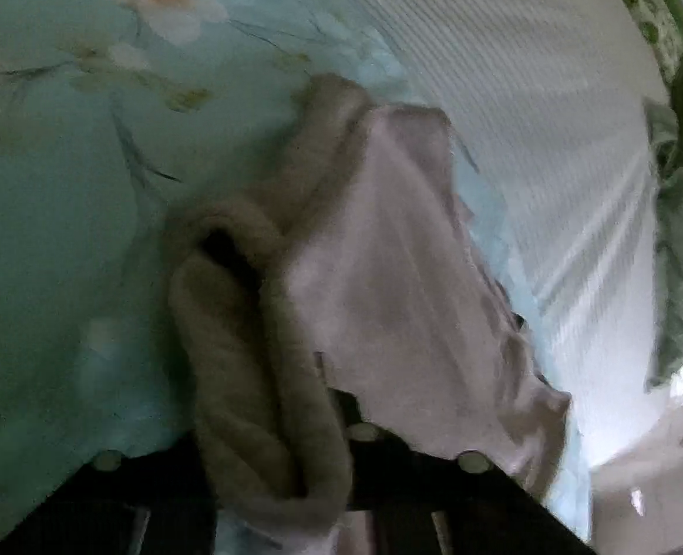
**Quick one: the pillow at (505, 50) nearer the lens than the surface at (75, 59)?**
no

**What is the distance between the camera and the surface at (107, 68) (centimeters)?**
10.6 cm

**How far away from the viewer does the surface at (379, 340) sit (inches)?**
6.9 in

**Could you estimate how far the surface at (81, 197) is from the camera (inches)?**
3.4 in

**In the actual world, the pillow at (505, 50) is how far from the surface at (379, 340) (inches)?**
15.4 in

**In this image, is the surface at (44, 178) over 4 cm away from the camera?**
yes

